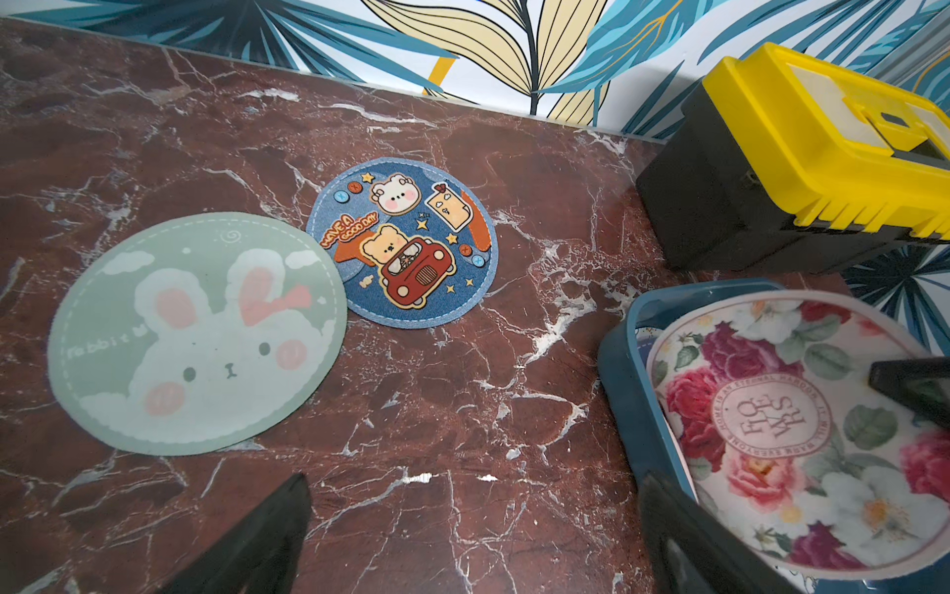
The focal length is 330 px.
Looking at this frame, how far are the fingertips from the rose coaster near (819,469) (inches)? Return JSON. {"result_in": 10.0}
Is the blue coaster near (403,227) on the left or right of the gripper as seen in the photo? Return JSON. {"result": "left"}
Left or right: where is the pale green rabbit coaster near (196,337) relative to the jaws? Return JSON. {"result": "left"}
gripper pushed 25 inches where it points... still short of the blue coaster near (403,227)? Return JSON. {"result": false}
